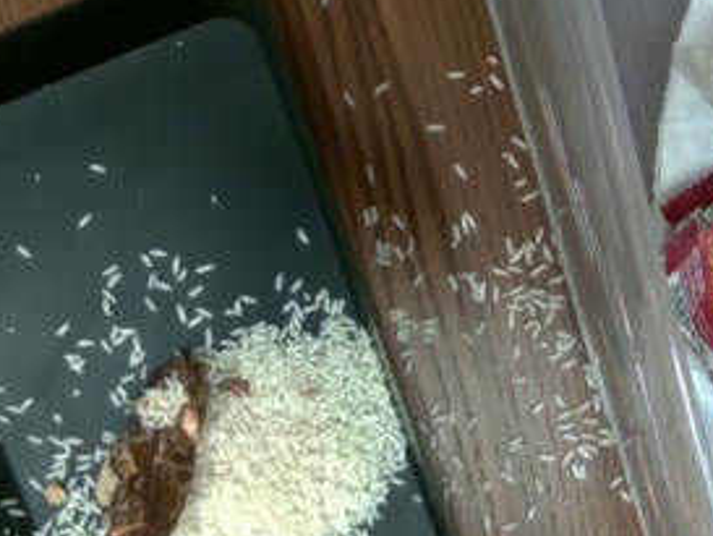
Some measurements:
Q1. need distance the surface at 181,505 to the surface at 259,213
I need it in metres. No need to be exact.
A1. 0.11

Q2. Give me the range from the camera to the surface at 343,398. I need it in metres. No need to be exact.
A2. 0.31

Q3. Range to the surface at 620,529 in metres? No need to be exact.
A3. 0.31

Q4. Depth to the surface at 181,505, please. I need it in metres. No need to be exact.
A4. 0.30

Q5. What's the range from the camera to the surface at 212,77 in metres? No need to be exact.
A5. 0.30

